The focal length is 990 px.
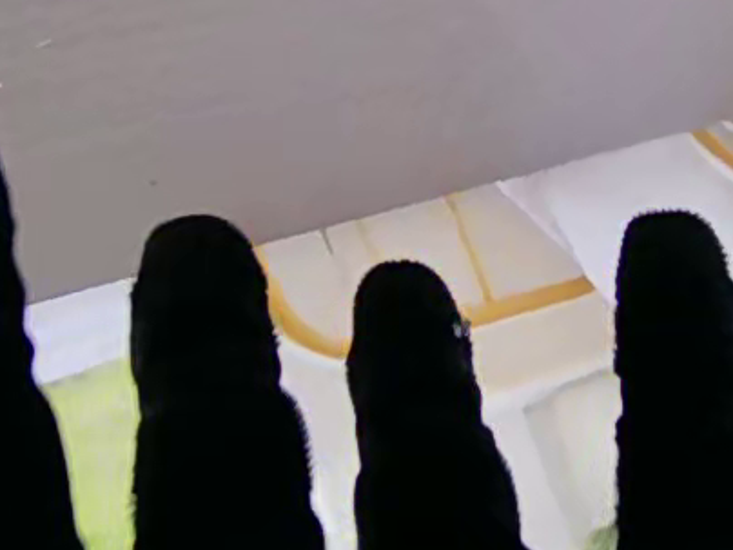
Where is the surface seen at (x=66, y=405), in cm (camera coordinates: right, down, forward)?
(-13.1, 5.6, 45.4)

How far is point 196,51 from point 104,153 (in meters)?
0.063

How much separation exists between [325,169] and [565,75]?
0.337ft

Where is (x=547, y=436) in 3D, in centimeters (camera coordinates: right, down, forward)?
(9.0, 7.8, 49.7)

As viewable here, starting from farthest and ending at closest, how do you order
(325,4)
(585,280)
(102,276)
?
(585,280) > (102,276) > (325,4)

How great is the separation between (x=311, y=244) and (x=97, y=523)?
6.31 inches

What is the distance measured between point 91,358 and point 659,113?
300 millimetres

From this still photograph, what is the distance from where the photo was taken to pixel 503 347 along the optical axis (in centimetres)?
50.6

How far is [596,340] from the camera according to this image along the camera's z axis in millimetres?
520

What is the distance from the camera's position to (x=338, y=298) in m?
0.492

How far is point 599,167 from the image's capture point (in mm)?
556

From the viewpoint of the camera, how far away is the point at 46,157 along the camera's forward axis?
293 millimetres

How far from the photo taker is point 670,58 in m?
0.406

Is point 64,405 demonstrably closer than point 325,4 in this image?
No

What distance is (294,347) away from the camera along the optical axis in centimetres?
47.9

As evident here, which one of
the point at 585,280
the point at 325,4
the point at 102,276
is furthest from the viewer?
the point at 585,280

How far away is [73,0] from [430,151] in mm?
232

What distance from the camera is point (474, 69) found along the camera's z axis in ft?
1.114

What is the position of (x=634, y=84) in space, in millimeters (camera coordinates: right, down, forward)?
(119, -85, 427)

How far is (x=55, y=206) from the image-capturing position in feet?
1.110

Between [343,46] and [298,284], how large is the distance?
0.220 meters

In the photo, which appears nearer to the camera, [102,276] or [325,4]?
[325,4]
